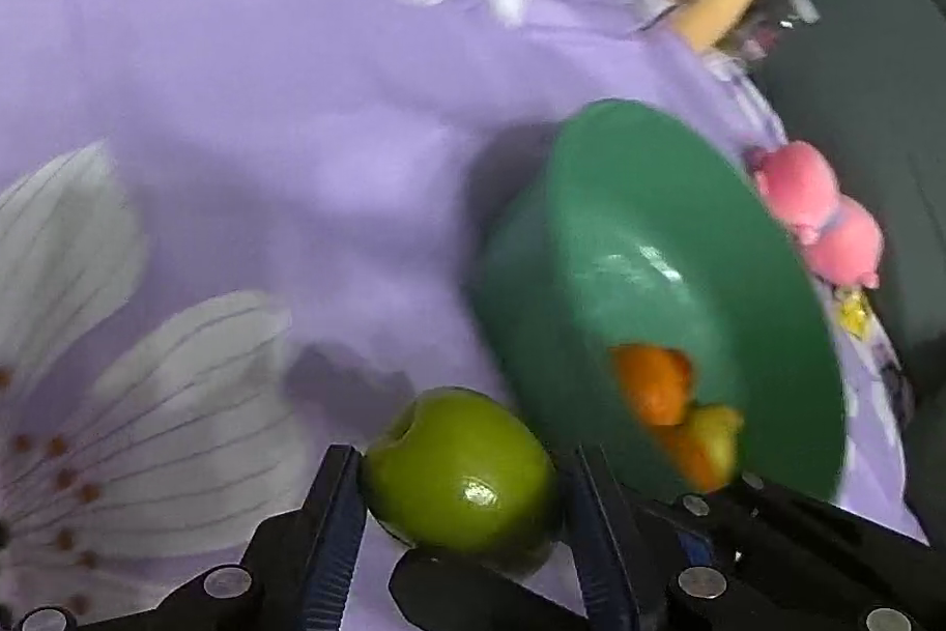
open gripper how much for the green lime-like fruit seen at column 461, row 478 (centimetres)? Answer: approximately 3.5 cm
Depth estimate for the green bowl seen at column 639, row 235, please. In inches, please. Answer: approximately 13.8 in
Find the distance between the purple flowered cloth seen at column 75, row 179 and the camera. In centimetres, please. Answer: approximately 17.5 cm
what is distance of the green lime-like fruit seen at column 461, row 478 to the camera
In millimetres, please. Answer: approximately 106 mm
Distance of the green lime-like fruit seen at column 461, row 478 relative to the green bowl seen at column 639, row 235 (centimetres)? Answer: approximately 27.2 cm
